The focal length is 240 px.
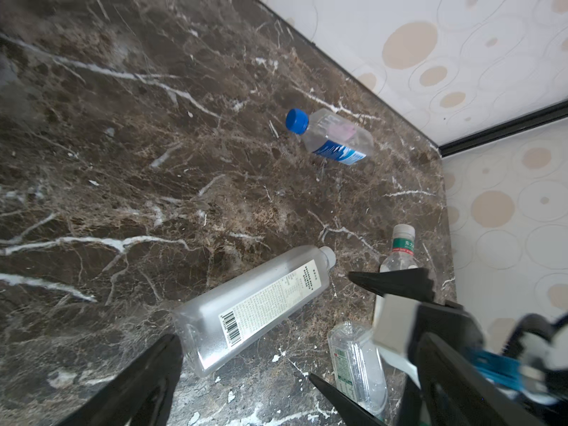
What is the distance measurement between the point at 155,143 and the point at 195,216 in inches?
3.28

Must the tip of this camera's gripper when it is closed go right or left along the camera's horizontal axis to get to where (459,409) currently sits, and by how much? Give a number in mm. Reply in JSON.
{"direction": "right", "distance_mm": 48}

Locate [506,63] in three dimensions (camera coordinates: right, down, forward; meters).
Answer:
(0.483, -0.303, 0.486)

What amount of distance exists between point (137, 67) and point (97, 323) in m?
0.240

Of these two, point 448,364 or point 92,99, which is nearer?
point 448,364

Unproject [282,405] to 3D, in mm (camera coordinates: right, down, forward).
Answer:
(-1, 225, 299)

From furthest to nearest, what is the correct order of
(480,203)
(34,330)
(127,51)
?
1. (480,203)
2. (127,51)
3. (34,330)

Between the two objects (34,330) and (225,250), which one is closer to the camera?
(34,330)

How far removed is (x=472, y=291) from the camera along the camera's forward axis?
67.4 centimetres

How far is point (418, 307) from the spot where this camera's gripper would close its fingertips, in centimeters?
7.5

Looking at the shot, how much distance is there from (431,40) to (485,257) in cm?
57.2

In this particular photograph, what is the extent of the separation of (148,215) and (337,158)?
285 millimetres

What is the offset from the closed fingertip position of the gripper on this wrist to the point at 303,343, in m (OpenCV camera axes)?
(0.024, 0.119, 0.237)

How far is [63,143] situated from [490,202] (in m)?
0.928

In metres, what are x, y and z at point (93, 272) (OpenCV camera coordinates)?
(-0.166, 0.048, 0.219)

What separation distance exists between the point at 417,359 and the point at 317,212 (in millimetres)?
299

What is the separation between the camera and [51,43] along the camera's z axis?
0.227m

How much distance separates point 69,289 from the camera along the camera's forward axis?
0.209 m

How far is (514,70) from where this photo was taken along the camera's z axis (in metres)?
0.498

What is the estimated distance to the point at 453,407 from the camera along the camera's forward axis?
7.4 cm

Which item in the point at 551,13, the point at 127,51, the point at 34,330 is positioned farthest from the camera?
the point at 551,13

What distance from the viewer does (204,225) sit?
27.9cm

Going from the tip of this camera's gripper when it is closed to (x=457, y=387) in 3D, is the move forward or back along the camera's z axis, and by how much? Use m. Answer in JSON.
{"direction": "back", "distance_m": 0.025}

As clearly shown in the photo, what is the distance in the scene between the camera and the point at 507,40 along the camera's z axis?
44.2 centimetres

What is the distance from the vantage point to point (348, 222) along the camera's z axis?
0.425m

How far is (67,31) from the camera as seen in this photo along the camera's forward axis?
0.773 ft

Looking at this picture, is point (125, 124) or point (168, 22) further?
point (168, 22)
